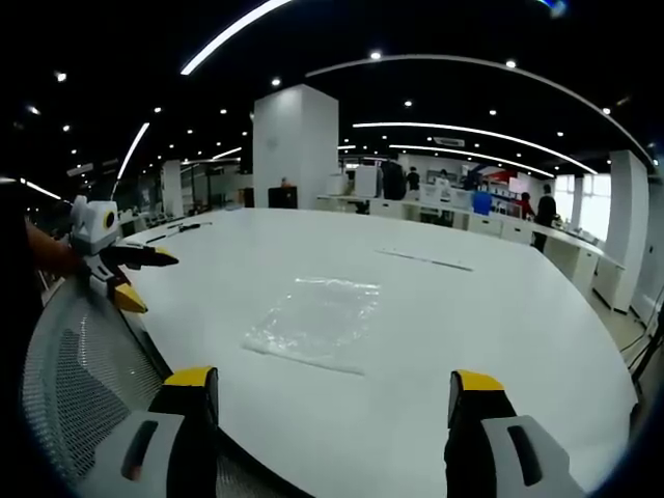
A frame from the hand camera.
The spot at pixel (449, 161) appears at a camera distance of 4.55 metres.
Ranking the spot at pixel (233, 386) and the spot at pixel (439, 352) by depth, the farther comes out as the spot at pixel (439, 352).
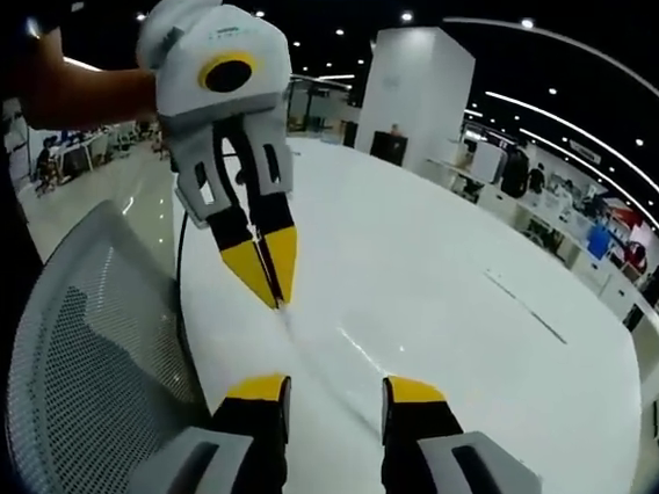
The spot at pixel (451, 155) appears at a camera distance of 2.21 metres.
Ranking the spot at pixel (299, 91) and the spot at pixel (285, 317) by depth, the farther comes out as the spot at pixel (299, 91).
